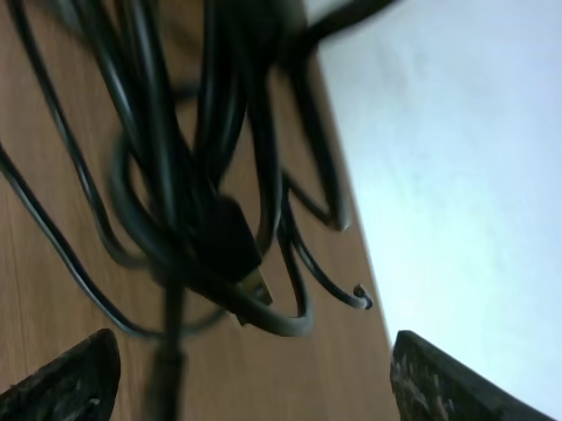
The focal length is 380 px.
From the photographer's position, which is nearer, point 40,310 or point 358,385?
point 40,310

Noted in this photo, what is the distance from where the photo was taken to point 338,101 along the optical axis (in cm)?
64.8

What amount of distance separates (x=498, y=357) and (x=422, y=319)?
0.106 metres

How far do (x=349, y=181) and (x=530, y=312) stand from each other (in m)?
0.309

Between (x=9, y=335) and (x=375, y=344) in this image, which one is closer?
(x=9, y=335)

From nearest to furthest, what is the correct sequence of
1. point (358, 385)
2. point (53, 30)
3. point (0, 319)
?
point (0, 319), point (53, 30), point (358, 385)

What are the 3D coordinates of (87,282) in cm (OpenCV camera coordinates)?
(-20.6, 7.7, 39.0)

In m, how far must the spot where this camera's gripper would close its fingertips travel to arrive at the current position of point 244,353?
0.405

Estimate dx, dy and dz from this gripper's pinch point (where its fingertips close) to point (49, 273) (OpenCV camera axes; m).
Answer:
(-0.231, 0.030, 0.278)

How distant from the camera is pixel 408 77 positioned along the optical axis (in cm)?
53.8

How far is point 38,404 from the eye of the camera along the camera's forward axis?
0.059 metres

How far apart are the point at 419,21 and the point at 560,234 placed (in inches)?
12.34

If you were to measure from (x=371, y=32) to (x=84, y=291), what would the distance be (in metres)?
0.528

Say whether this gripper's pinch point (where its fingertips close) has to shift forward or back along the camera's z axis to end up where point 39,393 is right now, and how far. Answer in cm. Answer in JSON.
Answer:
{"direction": "back", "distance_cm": 3.5}

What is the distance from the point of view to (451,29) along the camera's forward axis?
1.578 feet

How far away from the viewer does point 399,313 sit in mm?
594

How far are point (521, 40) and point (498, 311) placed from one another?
0.310 m

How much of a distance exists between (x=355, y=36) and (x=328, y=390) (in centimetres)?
53.1

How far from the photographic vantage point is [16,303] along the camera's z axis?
1.154 feet

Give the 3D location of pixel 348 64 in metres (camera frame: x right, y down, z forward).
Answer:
(0.108, -0.236, 0.623)

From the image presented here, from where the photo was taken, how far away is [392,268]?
59.5 cm

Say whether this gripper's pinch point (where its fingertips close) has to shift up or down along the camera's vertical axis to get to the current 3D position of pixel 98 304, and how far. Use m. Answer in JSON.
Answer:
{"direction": "down", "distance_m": 0.066}

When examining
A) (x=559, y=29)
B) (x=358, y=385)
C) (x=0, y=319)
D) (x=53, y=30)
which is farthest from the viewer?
(x=358, y=385)

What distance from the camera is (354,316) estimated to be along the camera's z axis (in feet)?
1.913

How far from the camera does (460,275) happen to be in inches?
20.01

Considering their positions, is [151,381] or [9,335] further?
[151,381]

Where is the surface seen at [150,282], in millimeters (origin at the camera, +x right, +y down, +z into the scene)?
(-150, 83, 427)
